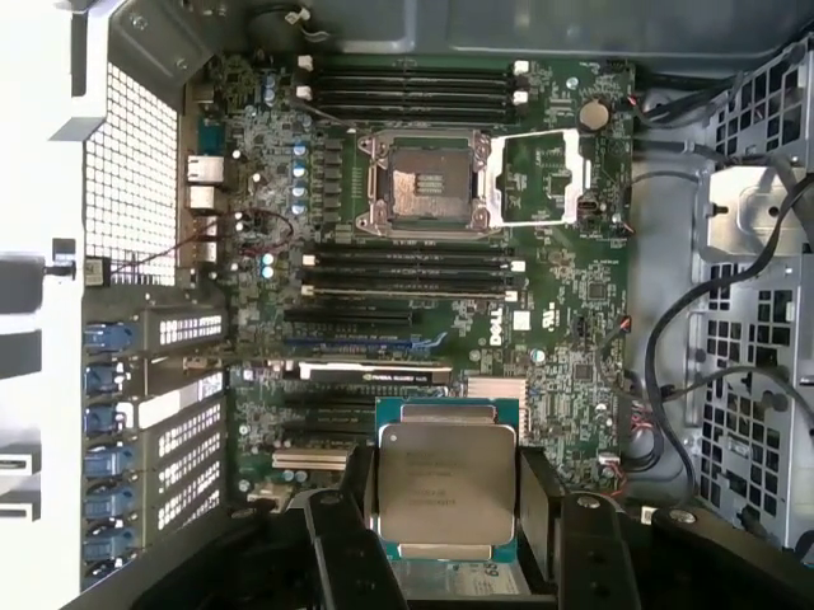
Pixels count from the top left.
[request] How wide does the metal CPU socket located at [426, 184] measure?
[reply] It measures about 5.6 cm.
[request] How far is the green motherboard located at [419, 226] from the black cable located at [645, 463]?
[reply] Just about 23.8 cm.
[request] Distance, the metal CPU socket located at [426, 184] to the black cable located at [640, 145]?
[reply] I get 16.4 cm.
